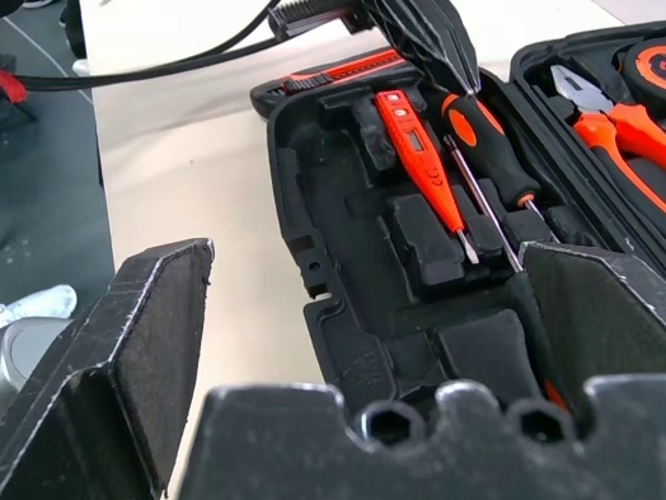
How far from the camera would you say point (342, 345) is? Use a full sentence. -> The scene depth at point (342, 345) is 0.200 m.
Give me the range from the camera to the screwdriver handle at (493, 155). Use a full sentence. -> Relative to the camera, the screwdriver handle at (493, 155) sits at a depth of 0.258 m.
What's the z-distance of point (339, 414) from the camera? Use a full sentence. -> The distance from the camera to point (339, 414) is 0.049 m.
